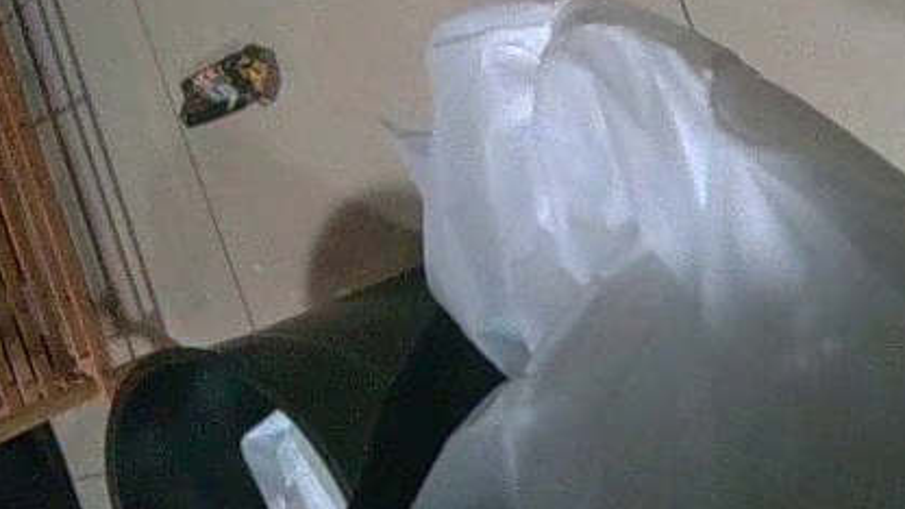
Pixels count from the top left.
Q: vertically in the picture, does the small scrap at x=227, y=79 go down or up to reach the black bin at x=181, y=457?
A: Down
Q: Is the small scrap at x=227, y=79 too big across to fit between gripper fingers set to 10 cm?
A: No
